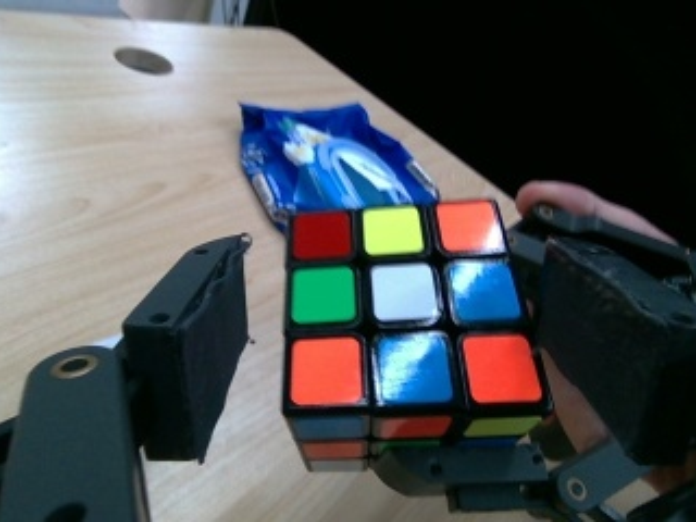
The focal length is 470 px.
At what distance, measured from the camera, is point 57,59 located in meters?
0.366

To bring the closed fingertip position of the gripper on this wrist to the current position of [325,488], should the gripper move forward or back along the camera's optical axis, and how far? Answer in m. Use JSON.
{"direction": "forward", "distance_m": 0.091}

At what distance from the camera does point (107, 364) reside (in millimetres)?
67

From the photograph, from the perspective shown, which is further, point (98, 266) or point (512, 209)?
point (512, 209)

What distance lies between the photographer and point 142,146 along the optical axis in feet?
1.076

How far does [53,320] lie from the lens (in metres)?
0.210

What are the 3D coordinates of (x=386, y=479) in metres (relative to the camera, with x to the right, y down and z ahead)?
(0.010, 0.058, 0.125)

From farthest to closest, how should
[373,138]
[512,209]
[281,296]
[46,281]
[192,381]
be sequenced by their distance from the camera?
1. [512,209]
2. [373,138]
3. [281,296]
4. [46,281]
5. [192,381]

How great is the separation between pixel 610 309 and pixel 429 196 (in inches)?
11.80

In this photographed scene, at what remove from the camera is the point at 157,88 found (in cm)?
39.4

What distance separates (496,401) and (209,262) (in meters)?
0.065

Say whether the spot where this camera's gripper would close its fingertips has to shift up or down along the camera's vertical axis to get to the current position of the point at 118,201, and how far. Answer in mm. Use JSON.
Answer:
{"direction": "up", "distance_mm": 38}

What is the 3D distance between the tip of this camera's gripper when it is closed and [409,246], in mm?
14

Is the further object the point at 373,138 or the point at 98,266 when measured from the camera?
the point at 373,138

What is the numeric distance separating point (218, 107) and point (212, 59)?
10.1 centimetres

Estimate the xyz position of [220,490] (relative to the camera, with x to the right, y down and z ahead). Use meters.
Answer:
(-0.050, 0.091, 0.186)

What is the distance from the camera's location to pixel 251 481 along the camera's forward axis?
193 mm

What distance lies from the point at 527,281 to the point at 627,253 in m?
0.037

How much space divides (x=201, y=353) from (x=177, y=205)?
0.242 m

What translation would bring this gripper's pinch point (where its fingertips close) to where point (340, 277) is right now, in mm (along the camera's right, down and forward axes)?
(-11, 2, 6)

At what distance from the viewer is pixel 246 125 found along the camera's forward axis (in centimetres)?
37.7

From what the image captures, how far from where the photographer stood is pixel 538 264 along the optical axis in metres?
0.157

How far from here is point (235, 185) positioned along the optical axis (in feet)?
1.101

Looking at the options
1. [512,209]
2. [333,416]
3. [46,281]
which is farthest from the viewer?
[512,209]

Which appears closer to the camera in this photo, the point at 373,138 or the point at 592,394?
the point at 592,394

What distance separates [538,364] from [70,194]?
268 mm

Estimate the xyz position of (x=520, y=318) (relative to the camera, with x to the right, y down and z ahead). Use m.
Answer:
(0.039, 0.013, 0.106)
